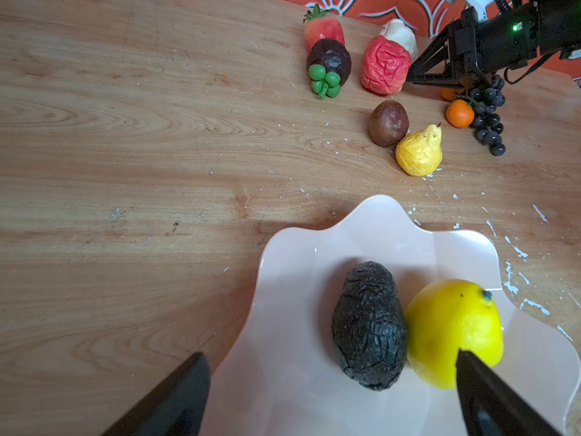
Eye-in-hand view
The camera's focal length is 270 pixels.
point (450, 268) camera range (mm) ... 224
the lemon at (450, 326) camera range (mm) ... 159
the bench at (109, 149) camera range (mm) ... 291
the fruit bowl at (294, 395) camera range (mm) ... 189
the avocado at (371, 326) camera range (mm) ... 173
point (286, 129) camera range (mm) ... 339
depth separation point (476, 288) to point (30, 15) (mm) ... 206
